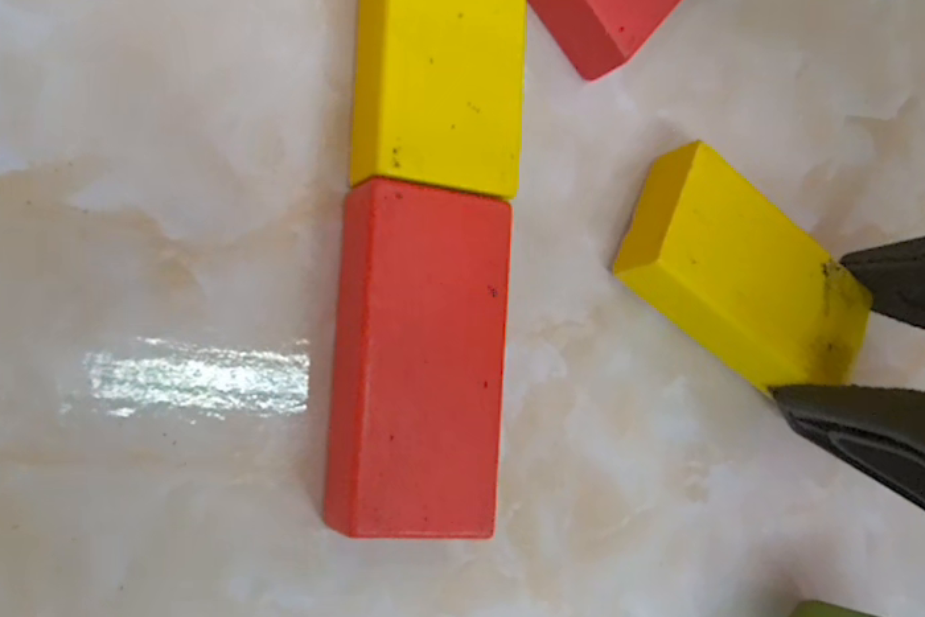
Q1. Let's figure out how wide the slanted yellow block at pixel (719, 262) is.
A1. 3.2 centimeters

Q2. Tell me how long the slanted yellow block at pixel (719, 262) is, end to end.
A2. 6.2 centimeters

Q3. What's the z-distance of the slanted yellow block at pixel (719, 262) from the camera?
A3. 18.6 centimeters

